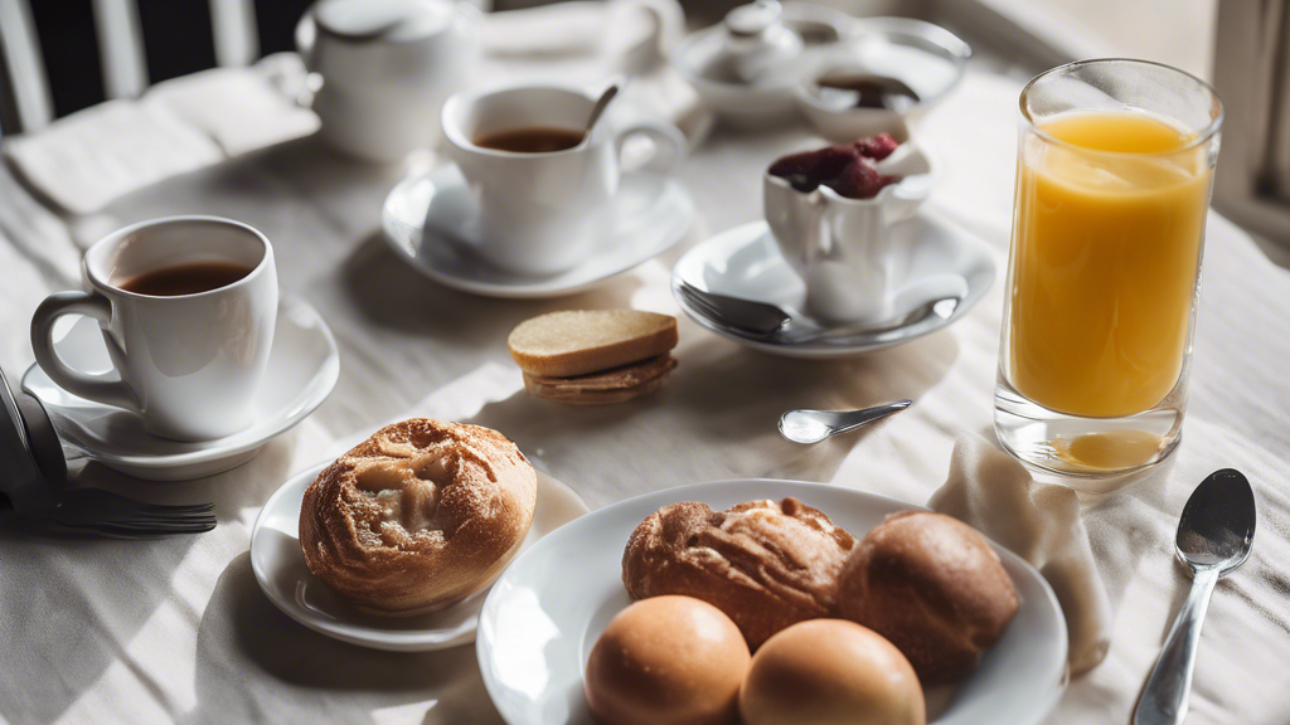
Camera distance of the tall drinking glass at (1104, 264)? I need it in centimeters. It's roughly 51.3 cm from the lens.
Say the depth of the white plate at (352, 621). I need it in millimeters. About 491 mm.
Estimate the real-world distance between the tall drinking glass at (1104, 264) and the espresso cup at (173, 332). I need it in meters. 0.329 m or so.
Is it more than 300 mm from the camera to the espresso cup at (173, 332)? yes
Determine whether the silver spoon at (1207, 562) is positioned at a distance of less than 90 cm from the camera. yes
